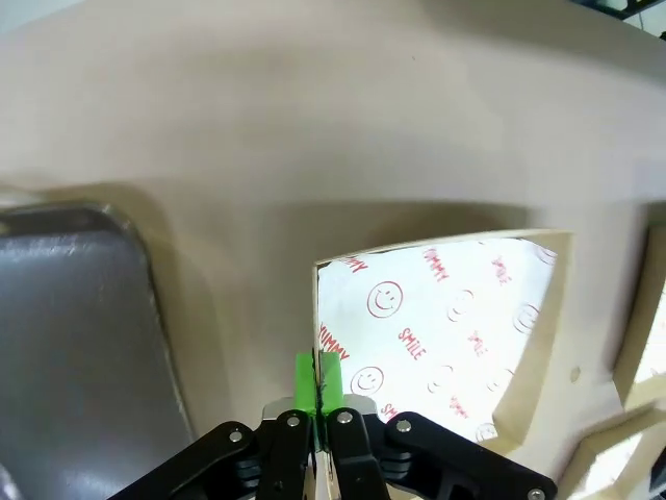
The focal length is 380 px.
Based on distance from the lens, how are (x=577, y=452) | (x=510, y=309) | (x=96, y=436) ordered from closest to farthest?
(x=510, y=309) < (x=96, y=436) < (x=577, y=452)

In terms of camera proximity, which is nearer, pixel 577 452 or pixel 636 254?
pixel 636 254

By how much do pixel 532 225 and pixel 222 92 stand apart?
0.581ft

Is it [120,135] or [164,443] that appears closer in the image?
[120,135]

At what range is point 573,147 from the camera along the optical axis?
178 millimetres

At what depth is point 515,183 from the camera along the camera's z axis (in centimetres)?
18.3

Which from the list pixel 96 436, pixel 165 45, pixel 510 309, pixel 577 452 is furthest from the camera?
pixel 577 452

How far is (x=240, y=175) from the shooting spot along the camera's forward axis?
173 mm

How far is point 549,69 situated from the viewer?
16.3 cm

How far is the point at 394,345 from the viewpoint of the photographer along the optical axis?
0.179m

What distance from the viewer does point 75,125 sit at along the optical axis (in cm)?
15.6

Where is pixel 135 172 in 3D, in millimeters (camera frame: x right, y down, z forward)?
(-94, -42, 167)

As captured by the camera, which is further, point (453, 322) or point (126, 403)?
point (126, 403)

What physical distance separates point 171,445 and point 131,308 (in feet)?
0.329

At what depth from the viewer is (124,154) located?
164 millimetres

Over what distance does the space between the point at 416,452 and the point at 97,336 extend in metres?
0.189

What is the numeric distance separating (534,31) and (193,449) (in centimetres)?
23.7

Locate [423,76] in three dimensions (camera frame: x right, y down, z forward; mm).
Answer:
(46, -87, 163)

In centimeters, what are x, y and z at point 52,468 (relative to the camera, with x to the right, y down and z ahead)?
(-23.4, 18.0, 22.5)

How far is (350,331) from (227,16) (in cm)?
16.0

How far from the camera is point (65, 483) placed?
0.231 meters

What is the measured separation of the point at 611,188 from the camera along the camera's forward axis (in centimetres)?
18.7

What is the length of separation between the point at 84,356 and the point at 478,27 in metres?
0.290
